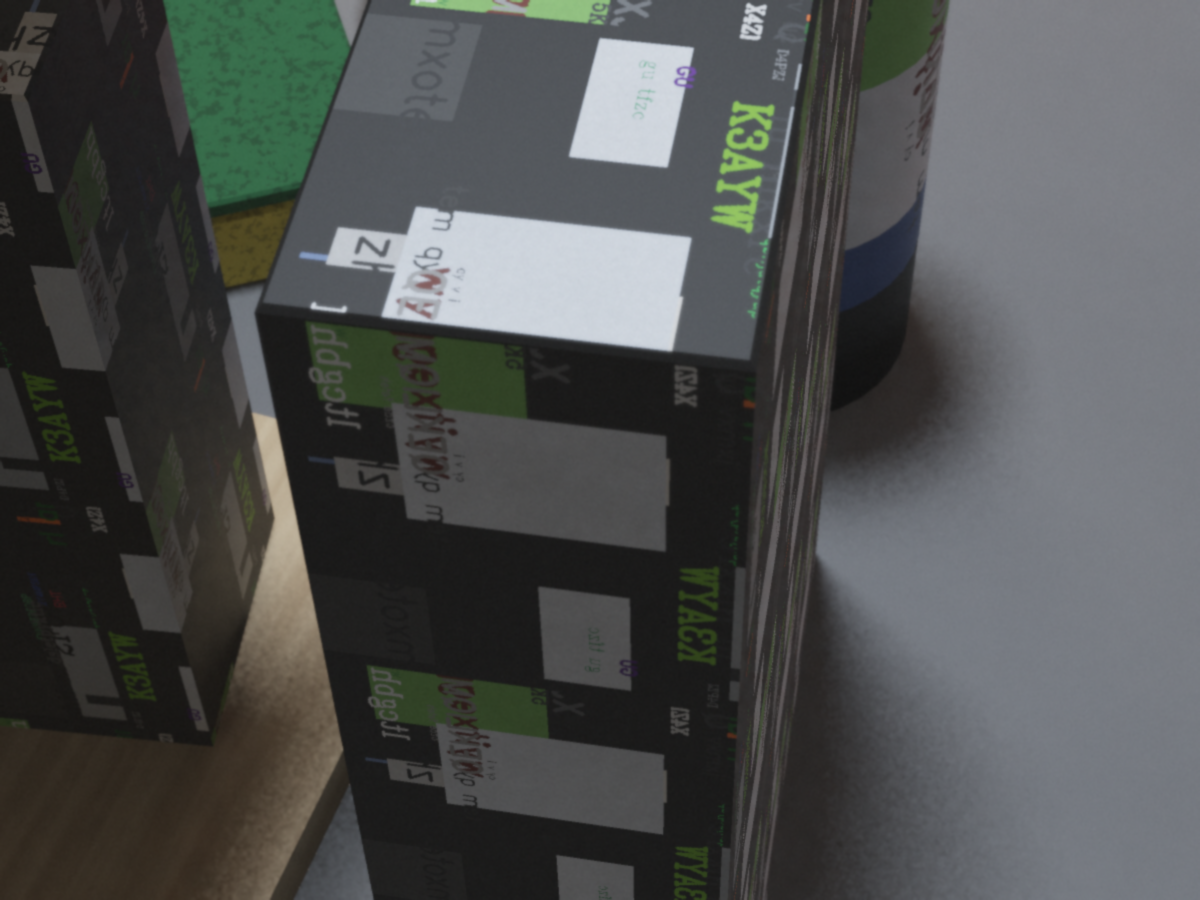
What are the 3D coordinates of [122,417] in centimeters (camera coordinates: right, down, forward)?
(-9.2, -0.6, 43.5)

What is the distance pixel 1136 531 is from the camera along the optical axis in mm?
580

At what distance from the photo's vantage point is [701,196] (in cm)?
23.3

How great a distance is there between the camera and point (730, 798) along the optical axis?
0.927 feet

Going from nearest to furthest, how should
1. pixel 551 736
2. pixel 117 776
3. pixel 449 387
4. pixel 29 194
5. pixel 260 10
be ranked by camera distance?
pixel 449 387 < pixel 551 736 < pixel 29 194 < pixel 117 776 < pixel 260 10

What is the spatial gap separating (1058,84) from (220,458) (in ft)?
1.008

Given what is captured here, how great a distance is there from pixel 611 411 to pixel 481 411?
0.014m

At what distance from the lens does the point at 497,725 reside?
279 mm

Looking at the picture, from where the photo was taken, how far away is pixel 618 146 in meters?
0.238

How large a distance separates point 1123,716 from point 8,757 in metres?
0.265

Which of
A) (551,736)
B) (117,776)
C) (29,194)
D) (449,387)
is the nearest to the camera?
(449,387)

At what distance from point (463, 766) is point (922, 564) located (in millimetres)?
304

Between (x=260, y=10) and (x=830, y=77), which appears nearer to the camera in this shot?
(x=830, y=77)

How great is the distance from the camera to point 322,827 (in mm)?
526

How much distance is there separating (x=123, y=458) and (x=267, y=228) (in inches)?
7.58

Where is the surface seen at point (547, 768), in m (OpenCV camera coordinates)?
(-0.007, 0.040, 0.285)

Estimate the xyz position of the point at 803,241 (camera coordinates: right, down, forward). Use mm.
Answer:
(26, -26, 285)

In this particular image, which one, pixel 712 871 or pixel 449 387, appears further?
pixel 712 871

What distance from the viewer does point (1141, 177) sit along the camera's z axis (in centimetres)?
66.1

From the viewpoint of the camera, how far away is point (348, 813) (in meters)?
0.533

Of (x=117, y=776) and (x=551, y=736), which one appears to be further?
(x=117, y=776)

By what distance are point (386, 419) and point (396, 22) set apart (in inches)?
1.86

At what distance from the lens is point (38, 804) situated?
1.700ft
